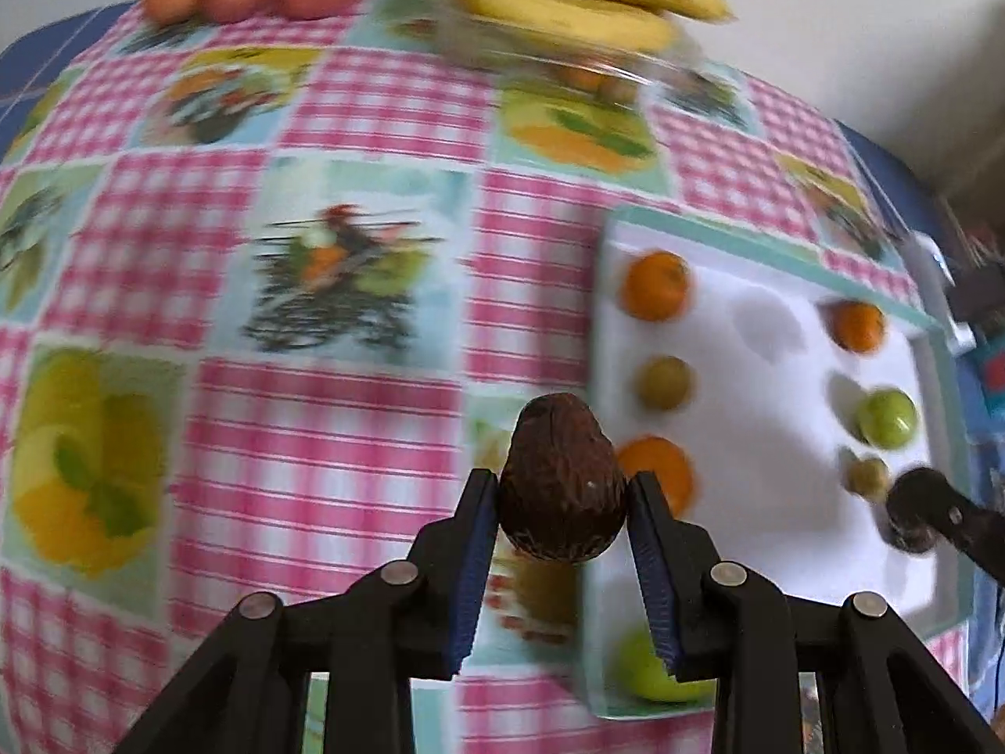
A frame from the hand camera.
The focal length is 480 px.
How wide is the dark brown avocado, for grasping purposes (cm)? Tell me briefly.

3.1 cm

Camera-to-white tray range (cm)? Tell me briefly.

It's roughly 20.8 cm from the lens.

distance camera the dark brown avocado
(Unit: cm) Tell me briefly.

Its depth is about 10.7 cm.

